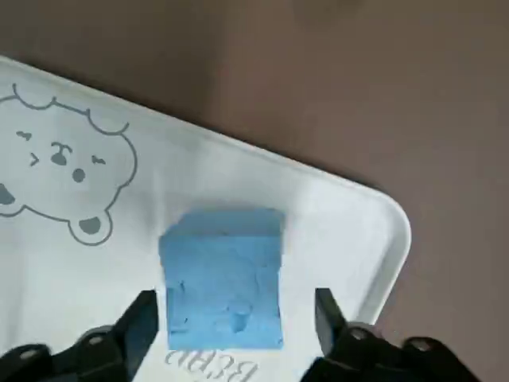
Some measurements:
Q1. What's the along-axis gap between the gripper tips and the tray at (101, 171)? Use mm.
A1. 51

Q2. pointing at the tray: required horizontal and vertical move
Use mm.
A2. 92 left; 63 up

Q3. Please state the horizontal and vertical adjustment that aligns the gripper's axis with the blue foam block. Use mm.
A3. 8 left; 26 up

